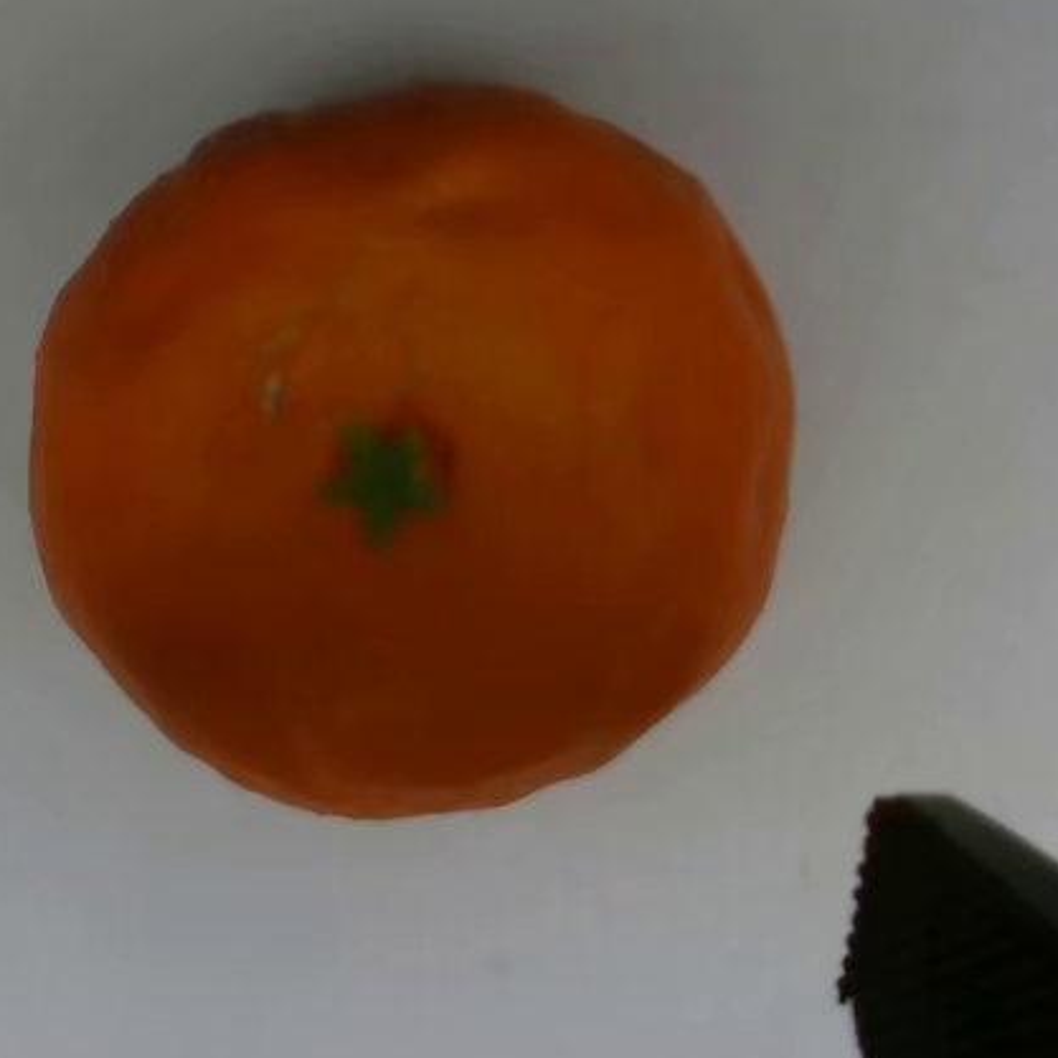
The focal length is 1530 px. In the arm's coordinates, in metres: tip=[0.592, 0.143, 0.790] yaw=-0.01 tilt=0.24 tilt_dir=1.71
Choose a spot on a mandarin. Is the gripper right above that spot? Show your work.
Mandarin: pixel (412, 447)
Spot straight below the gripper: (366, 791)
Error right in the image ~ 0.004 m
Error up in the image ~ 0.031 m
Image right, in the arm's axes = (cos(yaw), sin(yaw)) = (cos(-0.01), sin(-0.01)) = (1.000, -0.010)
Image up, in the arm's axes = (-sin(yaw), cos(yaw)) = (0.010, 1.000)
Move = error right * image right + error up * image up = 0.004 * (1.000, -0.010) + 0.031 * (0.010, 1.000) = (0.004, 0.031) m
New position = tip + move = (0.592, 0.143) + (0.004, 0.031) = (0.596, 0.174) m
Distance to move = sqrt(0.004**2 + 0.031**2) = 0.031 m
Lined up (within 0.02 m)? 0.031 >= 0.02, so no
